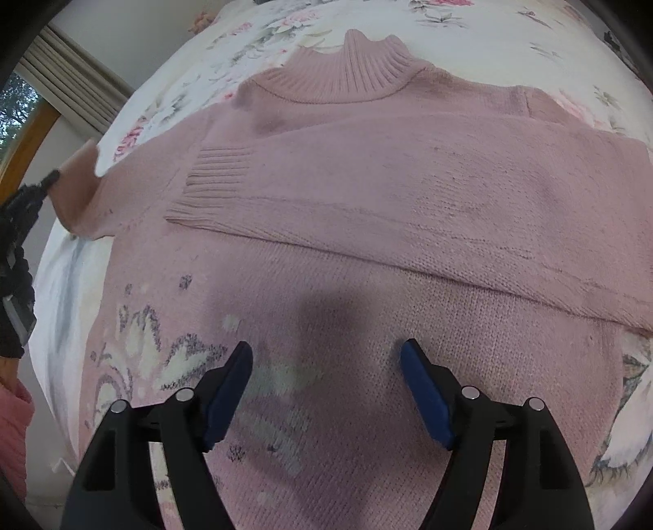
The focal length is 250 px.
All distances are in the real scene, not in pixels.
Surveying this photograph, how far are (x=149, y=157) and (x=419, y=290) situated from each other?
0.354 metres

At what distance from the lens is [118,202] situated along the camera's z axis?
0.247 m

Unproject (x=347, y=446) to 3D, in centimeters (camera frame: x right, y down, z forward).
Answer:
(0.9, 8.1, 10.0)

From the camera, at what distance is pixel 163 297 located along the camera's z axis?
16.5 cm

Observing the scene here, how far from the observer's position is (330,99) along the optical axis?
181 mm

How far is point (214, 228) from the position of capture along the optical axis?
6.50 inches

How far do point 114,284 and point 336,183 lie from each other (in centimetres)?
24.5

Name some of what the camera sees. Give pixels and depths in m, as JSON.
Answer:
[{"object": "pink knitted turtleneck sweater", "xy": [408, 195], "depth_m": 0.130}]

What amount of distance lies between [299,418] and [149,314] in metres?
0.145

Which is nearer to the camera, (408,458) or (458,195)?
(408,458)

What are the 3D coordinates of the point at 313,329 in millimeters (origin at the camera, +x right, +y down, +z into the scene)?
(-7, 27, 125)

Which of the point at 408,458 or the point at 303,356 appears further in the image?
the point at 303,356

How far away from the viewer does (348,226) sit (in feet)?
0.443

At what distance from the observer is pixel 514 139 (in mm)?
113

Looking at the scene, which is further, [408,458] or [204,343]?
[204,343]

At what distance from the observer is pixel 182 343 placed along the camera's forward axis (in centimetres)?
14.7

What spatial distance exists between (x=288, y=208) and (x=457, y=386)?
0.433ft

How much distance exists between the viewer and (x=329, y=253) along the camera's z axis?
0.450 ft
